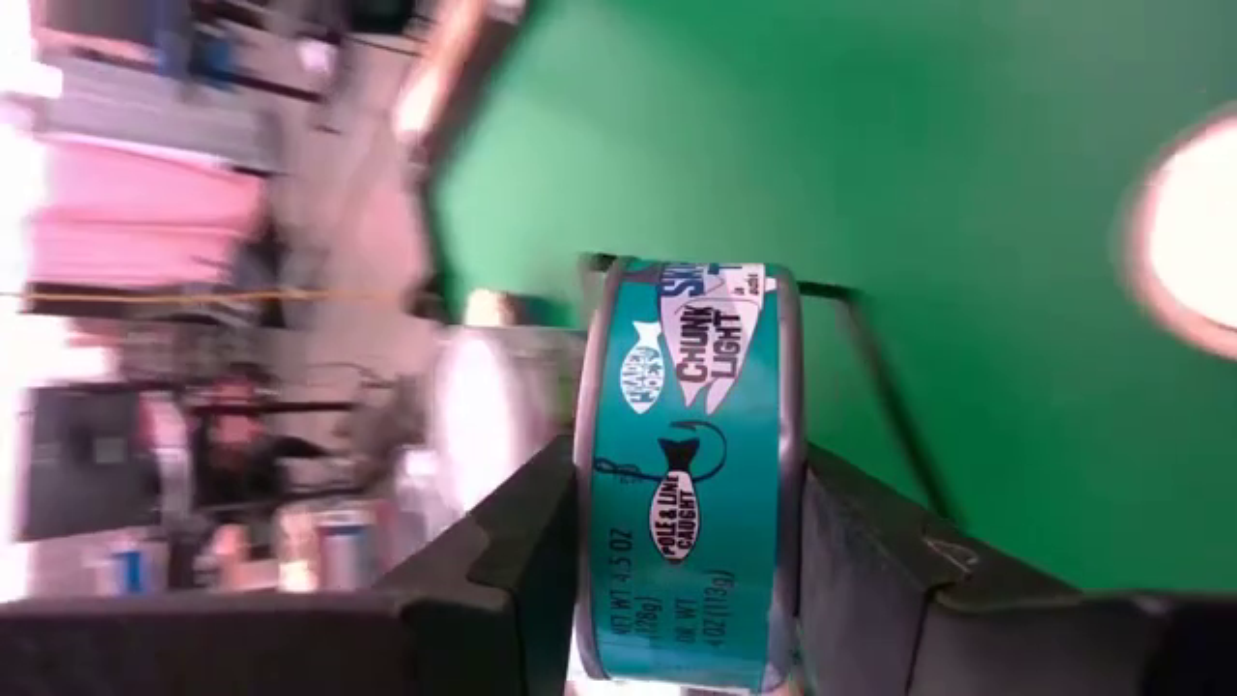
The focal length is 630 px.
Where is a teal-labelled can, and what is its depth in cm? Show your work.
Pixel: (689, 414)
Edges: (579, 472), (802, 479)
Size in pixels = sqrt((802 - 579)^2 + (479 - 472)^2) = 223 px
Physical size: about 3.2 cm
Distance from the camera = focal length * physical size / size in pixels = 630 * 3.2 / 223 = 9.0 cm
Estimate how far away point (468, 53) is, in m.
0.72
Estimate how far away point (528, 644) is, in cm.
6.2
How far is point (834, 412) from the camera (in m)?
0.35
